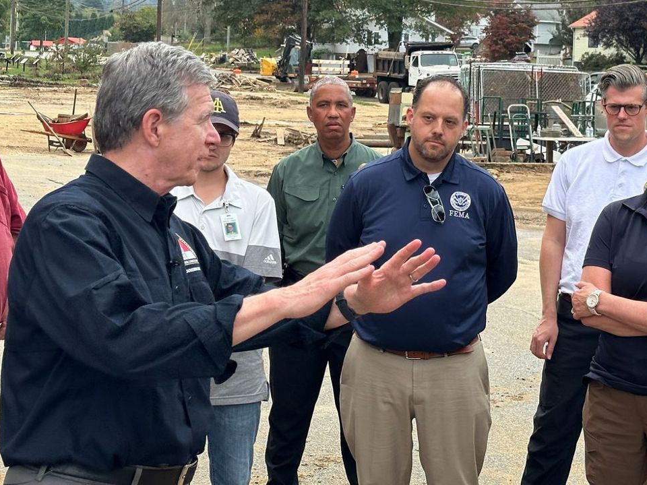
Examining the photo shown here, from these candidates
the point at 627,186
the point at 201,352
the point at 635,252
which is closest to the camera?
the point at 201,352

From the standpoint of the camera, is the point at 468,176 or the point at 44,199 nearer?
the point at 44,199

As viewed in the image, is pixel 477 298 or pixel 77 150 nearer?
pixel 477 298

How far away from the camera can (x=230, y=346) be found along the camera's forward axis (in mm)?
2185

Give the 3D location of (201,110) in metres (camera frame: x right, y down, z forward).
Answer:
(-0.31, -0.34, 2.42)

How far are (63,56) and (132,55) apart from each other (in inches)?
1918

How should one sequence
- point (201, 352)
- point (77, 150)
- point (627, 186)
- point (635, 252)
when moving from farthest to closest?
1. point (77, 150)
2. point (627, 186)
3. point (635, 252)
4. point (201, 352)

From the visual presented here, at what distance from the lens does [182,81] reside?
2390mm

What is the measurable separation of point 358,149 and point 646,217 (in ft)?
6.21

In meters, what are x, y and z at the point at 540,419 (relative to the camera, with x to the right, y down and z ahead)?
(1.10, 0.90, 4.80)

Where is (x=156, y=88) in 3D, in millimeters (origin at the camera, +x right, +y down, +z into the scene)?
(-415, -382, 2349)

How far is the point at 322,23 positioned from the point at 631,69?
57652mm

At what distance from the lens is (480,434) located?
4.15m

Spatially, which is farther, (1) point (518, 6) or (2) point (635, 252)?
(1) point (518, 6)

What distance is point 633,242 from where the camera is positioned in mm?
3831

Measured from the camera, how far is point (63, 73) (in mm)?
48878

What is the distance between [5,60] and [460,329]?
5935 centimetres

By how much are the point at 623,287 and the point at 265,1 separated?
200ft

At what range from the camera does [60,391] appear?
2296 millimetres

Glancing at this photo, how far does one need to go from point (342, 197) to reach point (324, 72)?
42.6m

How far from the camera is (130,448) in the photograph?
7.72 feet

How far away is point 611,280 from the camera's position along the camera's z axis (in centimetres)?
387

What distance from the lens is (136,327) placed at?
2.12 meters
